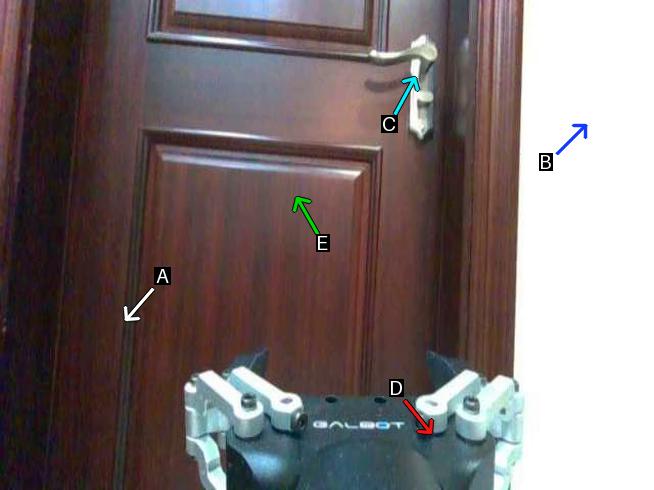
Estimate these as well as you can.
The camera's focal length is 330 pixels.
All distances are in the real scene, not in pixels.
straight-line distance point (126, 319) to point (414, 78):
600 mm.
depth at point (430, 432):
121 mm.
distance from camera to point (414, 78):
595 mm.
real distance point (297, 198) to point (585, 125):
462 mm.
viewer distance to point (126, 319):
573 mm.
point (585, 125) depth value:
508 mm.
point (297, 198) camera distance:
593 mm.
